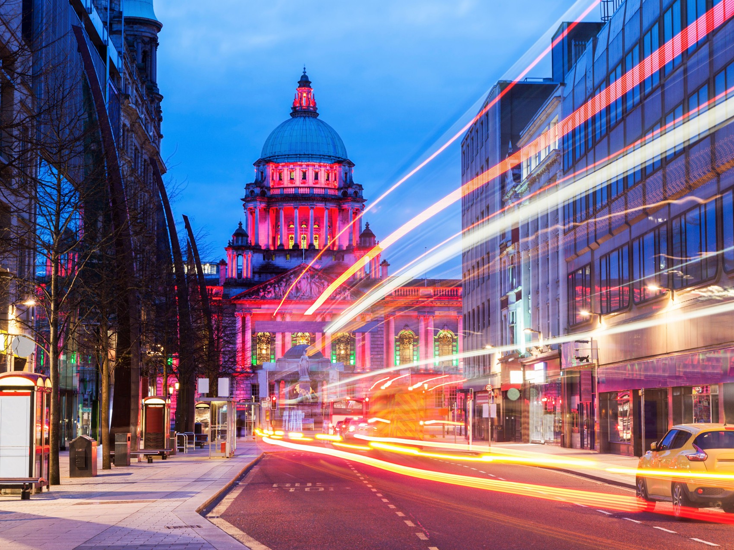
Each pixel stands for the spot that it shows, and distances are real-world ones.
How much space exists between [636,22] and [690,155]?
7.89 metres

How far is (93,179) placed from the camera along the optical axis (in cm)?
3079

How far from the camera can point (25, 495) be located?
20864 mm

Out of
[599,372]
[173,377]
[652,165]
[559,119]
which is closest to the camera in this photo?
[652,165]

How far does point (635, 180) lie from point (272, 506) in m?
23.3

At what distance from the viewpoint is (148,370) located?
51.2 metres

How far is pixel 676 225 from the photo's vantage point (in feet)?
115

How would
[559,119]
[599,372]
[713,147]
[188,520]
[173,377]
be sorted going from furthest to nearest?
1. [173,377]
2. [559,119]
3. [599,372]
4. [713,147]
5. [188,520]

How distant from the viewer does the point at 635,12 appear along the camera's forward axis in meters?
39.4

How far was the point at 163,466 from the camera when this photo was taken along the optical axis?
35.5 meters

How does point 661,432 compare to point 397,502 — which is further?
point 661,432

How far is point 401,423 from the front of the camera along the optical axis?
64.9 metres

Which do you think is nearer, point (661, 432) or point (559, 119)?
point (661, 432)

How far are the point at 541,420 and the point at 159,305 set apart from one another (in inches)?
902

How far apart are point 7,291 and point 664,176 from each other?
72.5ft

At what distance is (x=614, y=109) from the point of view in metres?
42.0

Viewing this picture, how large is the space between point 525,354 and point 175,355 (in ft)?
72.7

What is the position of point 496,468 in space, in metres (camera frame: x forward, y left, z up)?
(34.75, -4.16, -6.21)

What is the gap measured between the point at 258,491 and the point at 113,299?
8.61 metres

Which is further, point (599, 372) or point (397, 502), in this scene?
point (599, 372)

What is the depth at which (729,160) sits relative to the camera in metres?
30.1

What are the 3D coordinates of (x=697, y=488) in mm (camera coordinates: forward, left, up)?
(17324, -5273, -3416)

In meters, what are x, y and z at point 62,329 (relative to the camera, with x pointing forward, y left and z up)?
(25.95, 7.34, -1.31)
